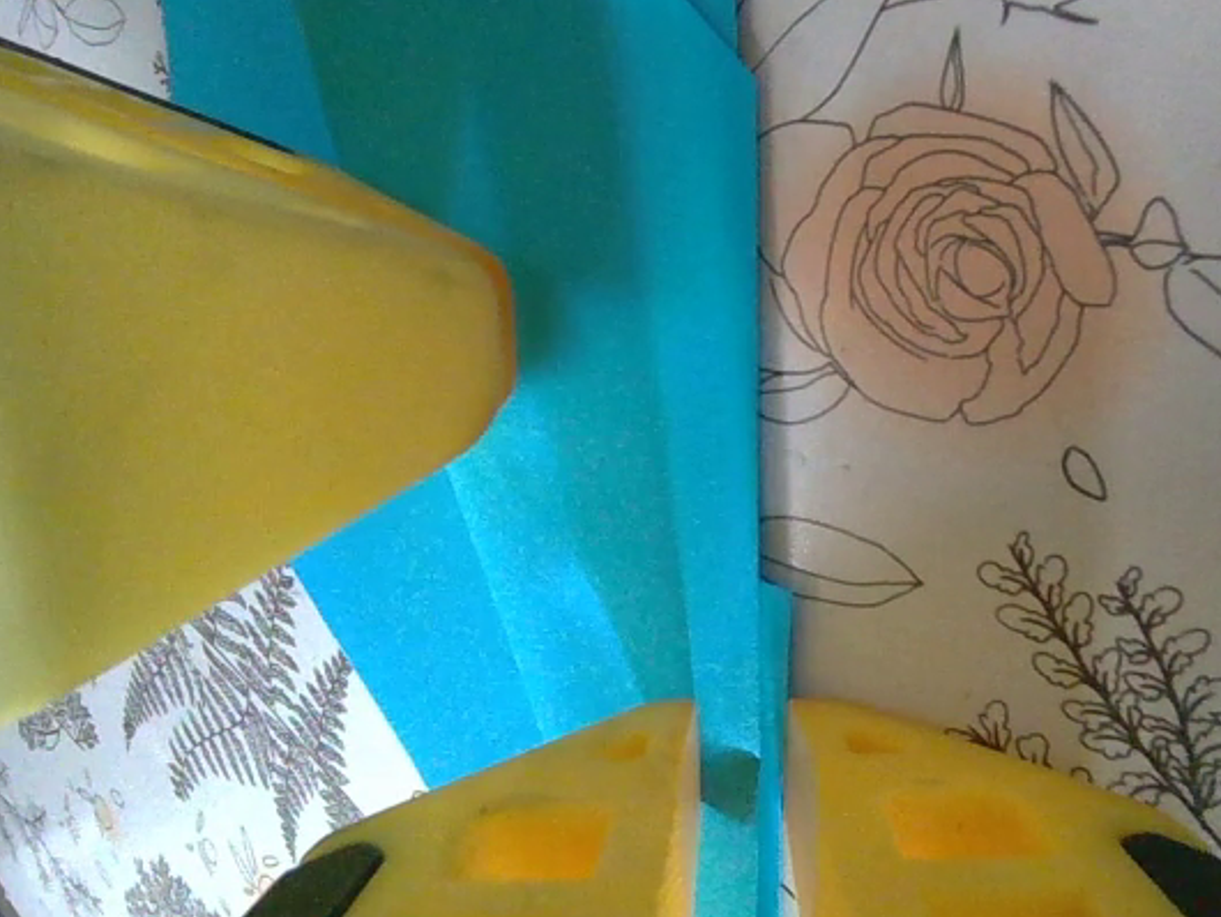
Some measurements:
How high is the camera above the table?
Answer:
The camera is at 72 millimetres.
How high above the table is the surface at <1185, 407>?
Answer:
It's 0 millimetres up.
